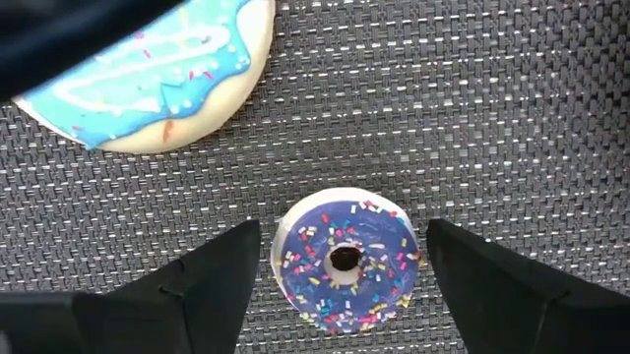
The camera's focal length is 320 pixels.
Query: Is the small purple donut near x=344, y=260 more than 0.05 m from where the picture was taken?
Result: yes
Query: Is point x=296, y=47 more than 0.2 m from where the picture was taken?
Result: no
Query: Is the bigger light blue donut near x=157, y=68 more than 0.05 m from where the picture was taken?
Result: yes
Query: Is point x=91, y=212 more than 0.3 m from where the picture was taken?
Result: no
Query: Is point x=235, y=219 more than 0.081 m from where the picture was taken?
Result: yes
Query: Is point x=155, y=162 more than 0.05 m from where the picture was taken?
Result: yes
